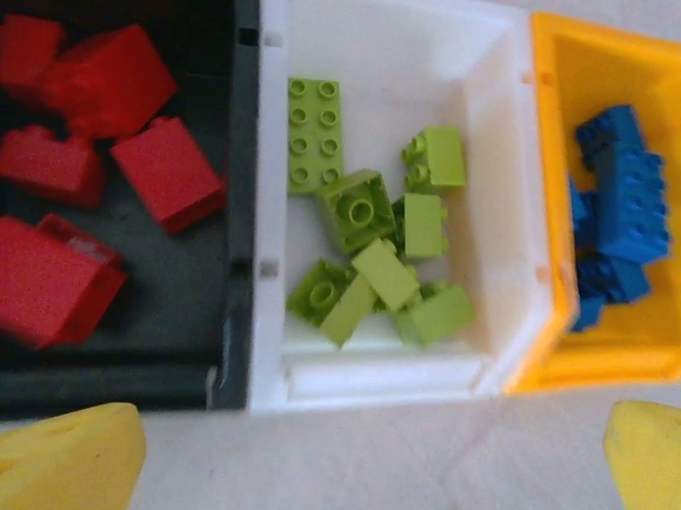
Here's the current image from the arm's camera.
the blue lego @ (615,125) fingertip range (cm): 25.8
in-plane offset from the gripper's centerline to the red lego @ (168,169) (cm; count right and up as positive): (-8.8, 1.7)
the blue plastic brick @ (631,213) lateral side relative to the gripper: right
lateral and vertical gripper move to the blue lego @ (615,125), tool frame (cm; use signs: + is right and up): (14.7, 2.1)
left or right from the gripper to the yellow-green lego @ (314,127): left
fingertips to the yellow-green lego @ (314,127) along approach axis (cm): 18.1
